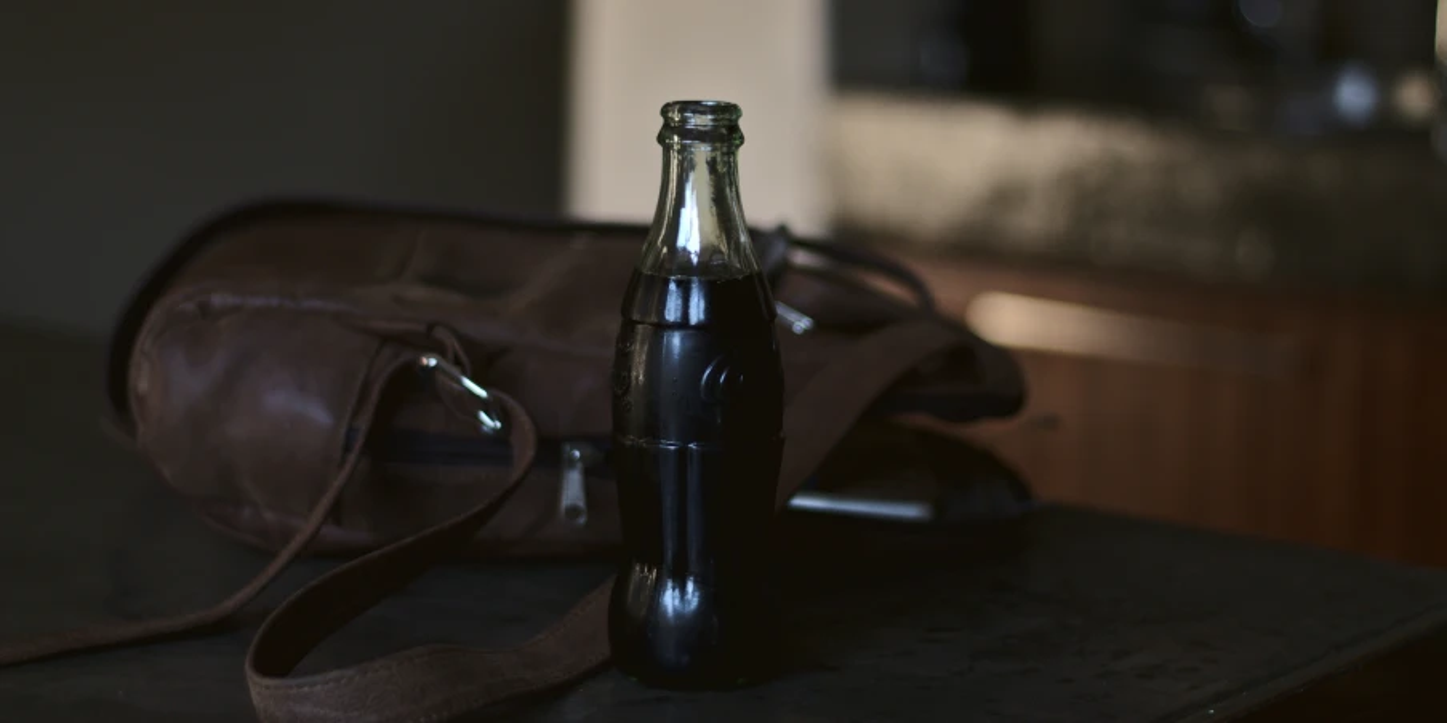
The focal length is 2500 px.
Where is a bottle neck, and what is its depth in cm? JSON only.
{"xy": [698, 213], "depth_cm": 83.8}
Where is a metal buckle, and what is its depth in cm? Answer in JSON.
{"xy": [471, 387], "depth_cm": 94.6}
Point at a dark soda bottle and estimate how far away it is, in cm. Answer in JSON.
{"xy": [695, 427], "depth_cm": 83.8}
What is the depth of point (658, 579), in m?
0.852
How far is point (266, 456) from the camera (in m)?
0.981
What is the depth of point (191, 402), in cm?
99.7
